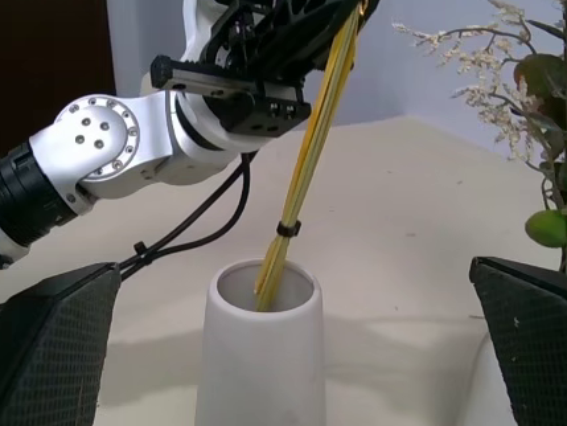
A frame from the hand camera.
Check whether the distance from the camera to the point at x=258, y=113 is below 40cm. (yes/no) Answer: Yes.
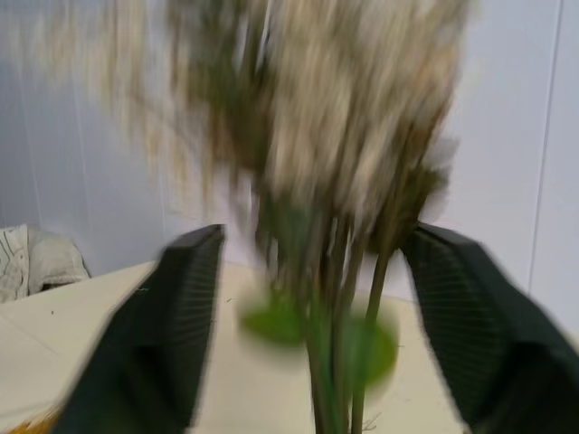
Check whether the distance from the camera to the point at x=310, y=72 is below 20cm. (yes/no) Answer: Yes.
